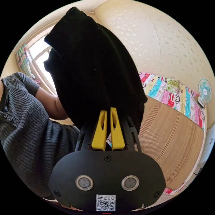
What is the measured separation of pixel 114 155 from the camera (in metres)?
0.048

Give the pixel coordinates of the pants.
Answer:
(94, 67)

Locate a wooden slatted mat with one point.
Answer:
(176, 138)
